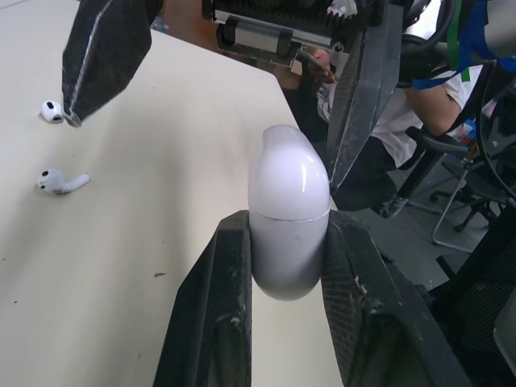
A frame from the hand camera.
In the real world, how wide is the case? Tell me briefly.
Width-wise, the case comes in at 0.02 m.
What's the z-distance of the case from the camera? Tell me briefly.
The case sits 0.07 m from the camera.
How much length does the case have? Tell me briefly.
The estimated length of the case is 0.05 m.
